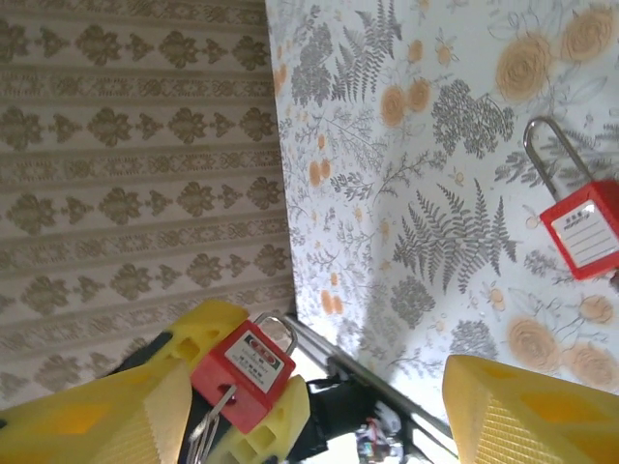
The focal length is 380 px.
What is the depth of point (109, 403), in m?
0.07
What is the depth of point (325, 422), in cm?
46.9
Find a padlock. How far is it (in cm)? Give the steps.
Location: (248, 362)
Edge pixels: (224, 339), (280, 393)
Apparent span = √((280 - 224)² + (393 - 339)²) = 78 px
Real span ≈ 3.7 cm
Distance from the camera = focal length · real span / apparent span = 380 · 3.7 / 78 = 18.0 cm
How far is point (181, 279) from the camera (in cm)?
73.3
